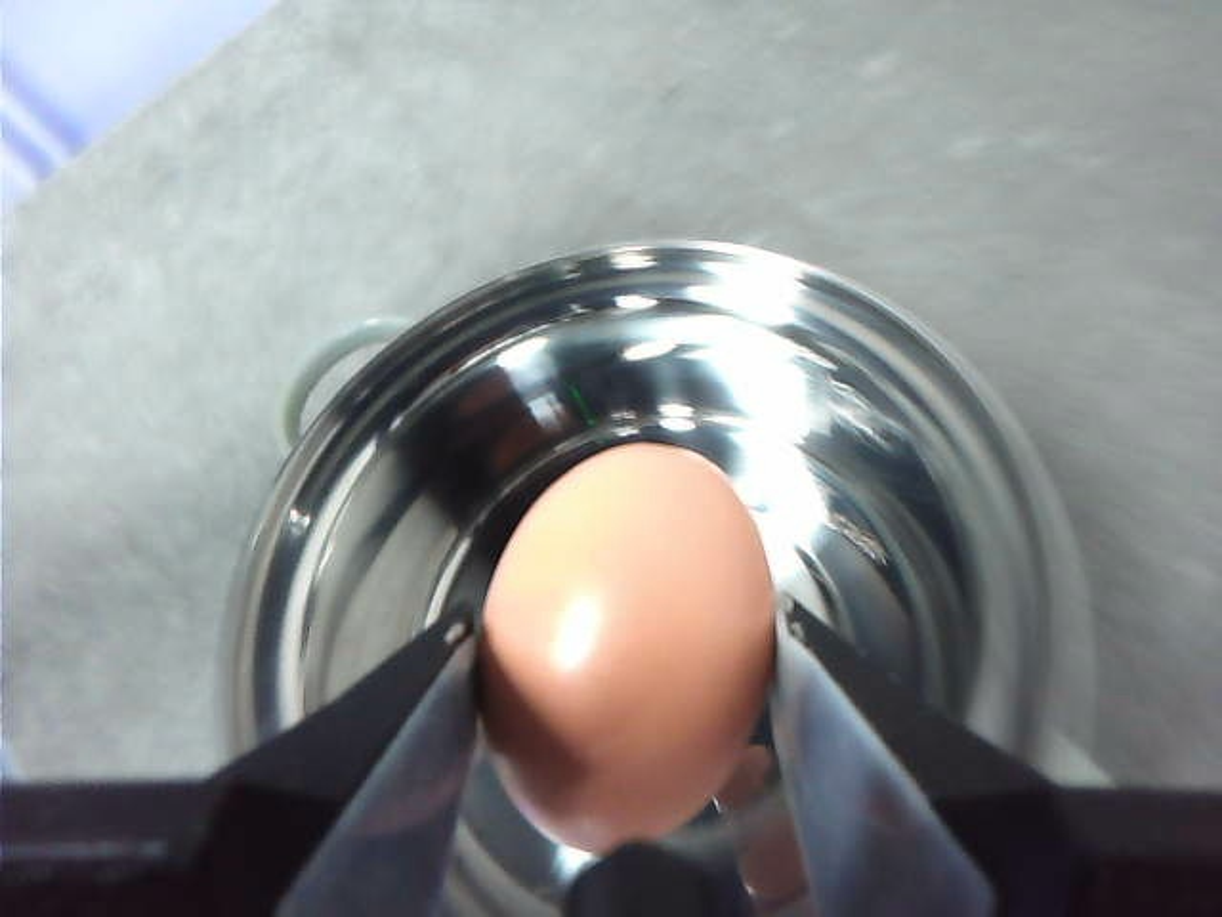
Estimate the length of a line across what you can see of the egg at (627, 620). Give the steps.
True span ≈ 5.4 cm
Edge pixels: (627, 446), (627, 839)
Span in pixels = 839 - 446 = 393 px
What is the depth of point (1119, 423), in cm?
37.0
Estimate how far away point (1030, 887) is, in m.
0.063
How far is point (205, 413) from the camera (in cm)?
47.7
